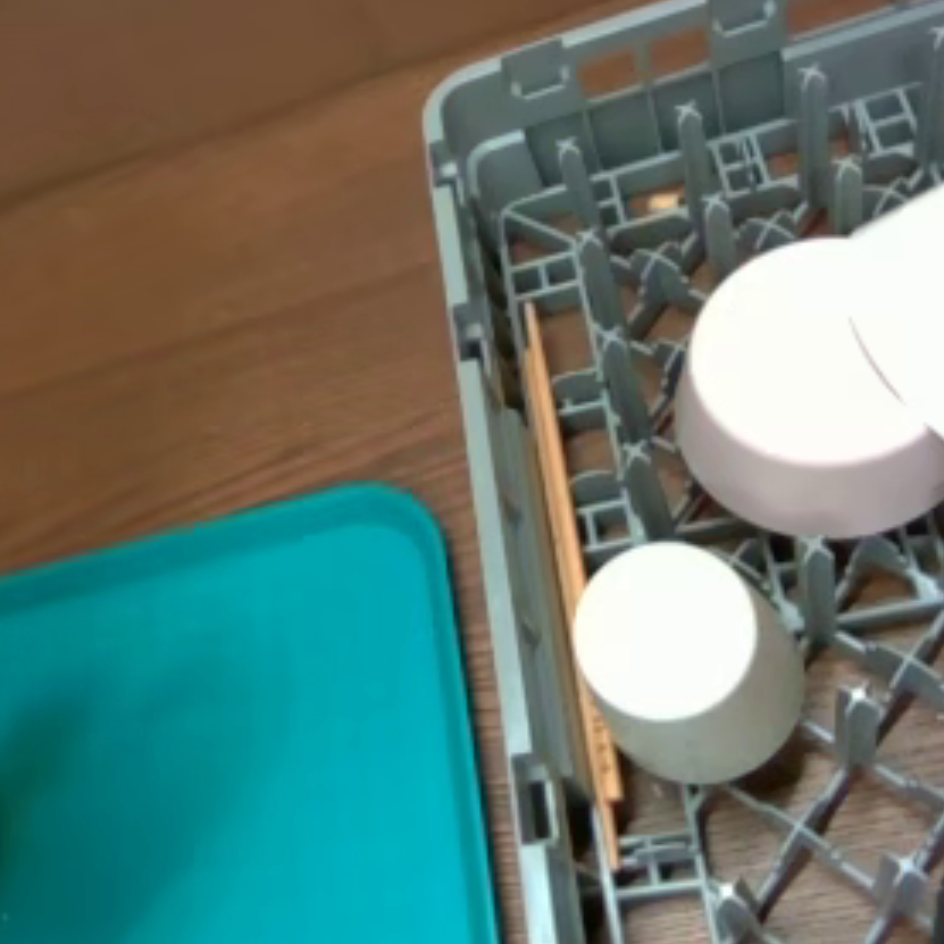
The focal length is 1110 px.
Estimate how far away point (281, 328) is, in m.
0.626
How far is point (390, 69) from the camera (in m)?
0.686
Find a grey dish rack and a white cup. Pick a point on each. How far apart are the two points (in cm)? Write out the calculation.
Grey dish rack: pixel (795, 83), depth: about 52.3 cm
White cup: pixel (679, 642), depth: about 33.8 cm
Gap in the image plane: about 26.0 cm
Depth gap = 52.3 - 33.8 = 18.5 cm
Straight-line distance = sqrt(gap in the image plane^2 + depth gap^2) = sqrt(26.0^2 + 18.5^2) = 31.9 cm
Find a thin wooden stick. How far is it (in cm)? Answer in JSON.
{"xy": [543, 410], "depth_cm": 51.1}
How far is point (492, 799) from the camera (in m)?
0.462
